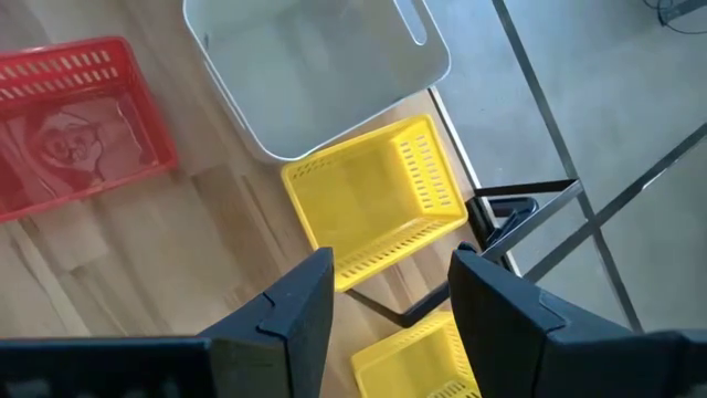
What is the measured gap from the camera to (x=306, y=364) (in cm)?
7.1

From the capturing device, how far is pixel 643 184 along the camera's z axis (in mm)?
2023

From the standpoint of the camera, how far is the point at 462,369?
456 mm

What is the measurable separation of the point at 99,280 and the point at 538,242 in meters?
1.715

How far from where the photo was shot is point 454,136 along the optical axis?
0.462m

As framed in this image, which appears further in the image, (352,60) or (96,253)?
(352,60)

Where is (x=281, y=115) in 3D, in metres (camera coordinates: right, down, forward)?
(-0.083, -0.091, 0.385)

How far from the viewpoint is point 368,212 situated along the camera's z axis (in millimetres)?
406

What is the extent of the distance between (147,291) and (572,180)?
1.303ft

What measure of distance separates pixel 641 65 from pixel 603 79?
1.261 feet

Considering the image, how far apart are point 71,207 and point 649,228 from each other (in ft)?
8.407

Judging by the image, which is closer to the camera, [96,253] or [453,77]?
[96,253]

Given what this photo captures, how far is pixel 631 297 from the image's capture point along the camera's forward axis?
1910 millimetres

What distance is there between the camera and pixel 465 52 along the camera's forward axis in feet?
5.074

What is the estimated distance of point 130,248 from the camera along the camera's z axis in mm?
328

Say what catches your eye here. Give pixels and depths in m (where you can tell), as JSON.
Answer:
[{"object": "yellow basket", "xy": [376, 205], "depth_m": 0.409}, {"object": "clear basket", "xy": [315, 66]}, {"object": "red basket", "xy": [76, 116], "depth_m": 0.316}]

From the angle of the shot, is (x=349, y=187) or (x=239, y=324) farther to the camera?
(x=349, y=187)

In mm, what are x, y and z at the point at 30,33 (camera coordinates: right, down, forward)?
(-282, -143, 307)
